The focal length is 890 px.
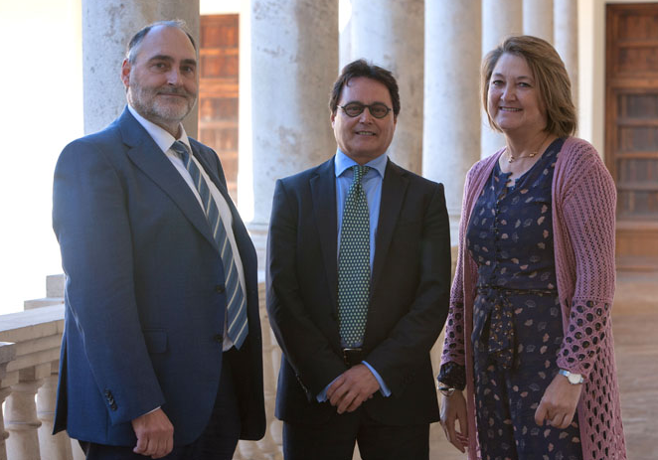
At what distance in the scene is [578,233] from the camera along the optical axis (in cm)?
245

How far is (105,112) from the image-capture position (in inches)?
130

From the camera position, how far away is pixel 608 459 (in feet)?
8.12

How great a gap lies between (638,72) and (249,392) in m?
14.5

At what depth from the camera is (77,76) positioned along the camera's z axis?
1310 centimetres

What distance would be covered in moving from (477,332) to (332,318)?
1.43 feet

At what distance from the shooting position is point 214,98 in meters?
15.7

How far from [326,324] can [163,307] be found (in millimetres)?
528

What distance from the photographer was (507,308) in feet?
8.36

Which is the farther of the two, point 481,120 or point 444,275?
point 481,120

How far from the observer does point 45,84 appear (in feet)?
42.8

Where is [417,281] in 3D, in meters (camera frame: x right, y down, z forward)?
(0.27, 0.15, 2.67)

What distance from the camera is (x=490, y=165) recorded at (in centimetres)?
275

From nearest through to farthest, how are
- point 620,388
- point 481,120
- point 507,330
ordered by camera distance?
point 507,330 < point 620,388 < point 481,120

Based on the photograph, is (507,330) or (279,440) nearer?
(507,330)

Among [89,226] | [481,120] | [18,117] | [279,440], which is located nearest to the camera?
[89,226]

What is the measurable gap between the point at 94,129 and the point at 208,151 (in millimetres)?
807

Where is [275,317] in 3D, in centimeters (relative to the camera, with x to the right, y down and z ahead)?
(-15, 25, 258)

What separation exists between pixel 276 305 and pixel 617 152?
14.2 m

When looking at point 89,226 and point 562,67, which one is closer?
point 89,226

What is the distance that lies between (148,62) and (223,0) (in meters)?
13.4

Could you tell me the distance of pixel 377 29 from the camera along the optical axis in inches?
236

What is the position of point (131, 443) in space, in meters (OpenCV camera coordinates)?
(-0.48, 0.52, 2.18)
